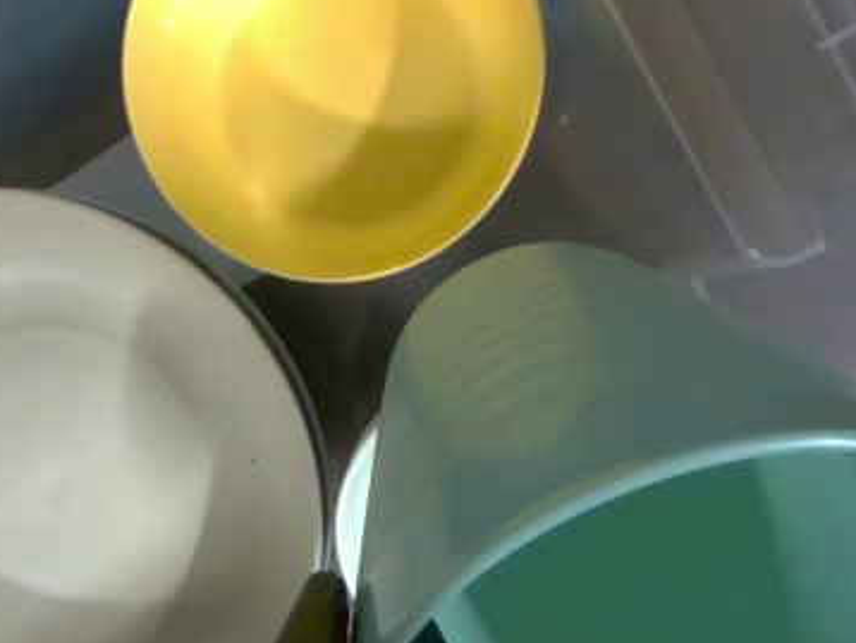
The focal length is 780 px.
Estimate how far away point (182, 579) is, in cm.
28.6
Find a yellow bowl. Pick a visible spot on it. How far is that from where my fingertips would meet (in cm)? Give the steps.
Where the fingertips would meet: at (361, 611), depth ~ 9.5 cm
Yellow bowl: at (335, 56), depth ~ 25.7 cm
Forward = object depth - fingertip depth = 25.7 - 9.5 = 16.2 cm
Right of the fingertips ~ -1.0 cm
Down from the fingertips ~ -12.7 cm
Total distance = sqrt(forward**2 + right**2 + down**2) = sqrt(16.2**2 + (-1.0)**2 + (-12.7)**2) = 20.6 cm
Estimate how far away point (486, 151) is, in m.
0.24
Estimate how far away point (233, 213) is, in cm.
24.4
